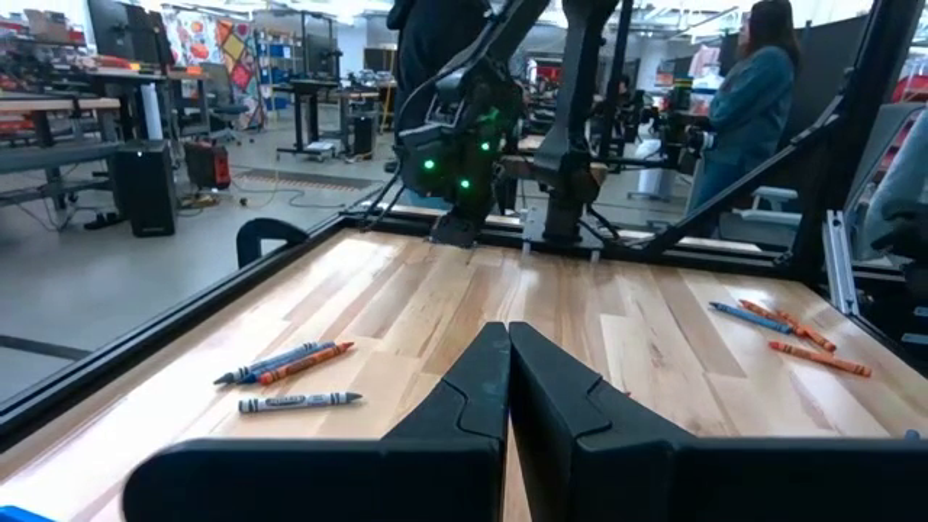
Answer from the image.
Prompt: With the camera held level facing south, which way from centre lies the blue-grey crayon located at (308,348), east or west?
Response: east

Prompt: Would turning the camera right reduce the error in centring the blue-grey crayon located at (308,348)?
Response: no

